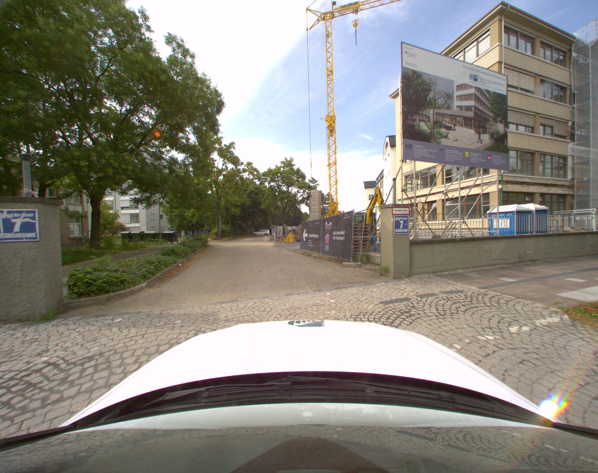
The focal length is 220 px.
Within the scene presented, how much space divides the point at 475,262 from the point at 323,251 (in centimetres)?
590

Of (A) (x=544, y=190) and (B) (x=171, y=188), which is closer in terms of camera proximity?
(B) (x=171, y=188)

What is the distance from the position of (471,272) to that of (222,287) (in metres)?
7.14

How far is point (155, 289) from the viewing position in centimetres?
563

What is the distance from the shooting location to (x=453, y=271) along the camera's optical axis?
22.5ft

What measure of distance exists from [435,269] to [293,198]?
32180 mm

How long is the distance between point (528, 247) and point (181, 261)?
13.5m

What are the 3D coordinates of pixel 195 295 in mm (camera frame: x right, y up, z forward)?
(-2474, -1371, 5123)

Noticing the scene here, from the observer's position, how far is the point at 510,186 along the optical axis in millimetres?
21520

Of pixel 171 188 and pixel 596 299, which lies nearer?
pixel 596 299

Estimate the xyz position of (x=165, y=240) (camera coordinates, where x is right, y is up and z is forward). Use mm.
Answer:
(-15311, -554, 24918)

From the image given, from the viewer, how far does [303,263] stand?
31.1ft

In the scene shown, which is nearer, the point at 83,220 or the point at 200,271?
the point at 200,271

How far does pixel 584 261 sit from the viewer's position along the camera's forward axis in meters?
8.15

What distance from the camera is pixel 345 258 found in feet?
28.4

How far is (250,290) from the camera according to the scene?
5435 millimetres

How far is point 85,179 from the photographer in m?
8.45

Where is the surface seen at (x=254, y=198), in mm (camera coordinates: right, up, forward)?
(-8938, 6632, 41034)

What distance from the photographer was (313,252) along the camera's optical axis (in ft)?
48.0

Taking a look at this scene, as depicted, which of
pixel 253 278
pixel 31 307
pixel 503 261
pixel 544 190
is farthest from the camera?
pixel 544 190

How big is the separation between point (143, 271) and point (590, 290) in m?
10.4

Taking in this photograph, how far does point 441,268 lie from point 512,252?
334 centimetres

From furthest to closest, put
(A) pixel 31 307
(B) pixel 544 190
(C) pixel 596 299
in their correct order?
(B) pixel 544 190 → (C) pixel 596 299 → (A) pixel 31 307
